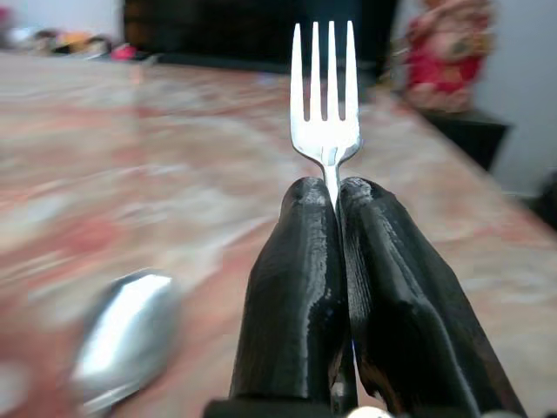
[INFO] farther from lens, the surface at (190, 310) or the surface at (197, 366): the surface at (190, 310)
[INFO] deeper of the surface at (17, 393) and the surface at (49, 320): the surface at (49, 320)
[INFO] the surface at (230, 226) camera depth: 10 inches
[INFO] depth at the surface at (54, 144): 14 inches
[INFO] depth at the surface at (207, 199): 11 inches
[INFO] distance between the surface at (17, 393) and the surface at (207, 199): 7 inches
